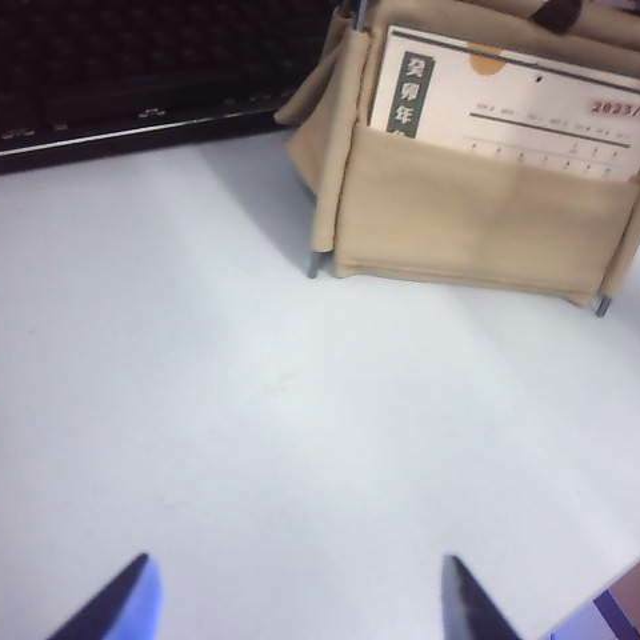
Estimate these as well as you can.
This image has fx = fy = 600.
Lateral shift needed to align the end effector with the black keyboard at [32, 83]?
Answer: left by 0.161 m
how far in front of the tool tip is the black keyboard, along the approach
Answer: approx. 0.268 m
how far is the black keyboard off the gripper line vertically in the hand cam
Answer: up by 0.035 m
